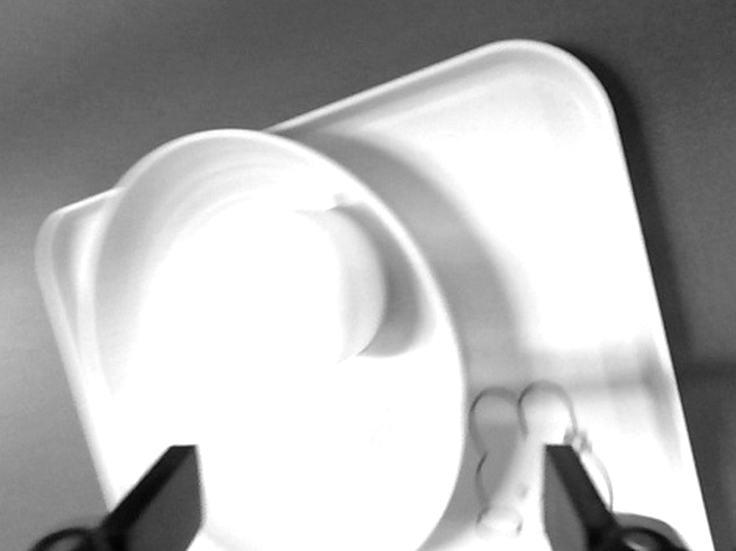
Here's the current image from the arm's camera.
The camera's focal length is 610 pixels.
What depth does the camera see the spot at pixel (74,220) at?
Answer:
33.0 centimetres
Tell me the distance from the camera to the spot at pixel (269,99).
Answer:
25.9 centimetres
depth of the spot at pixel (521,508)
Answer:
23.6 centimetres
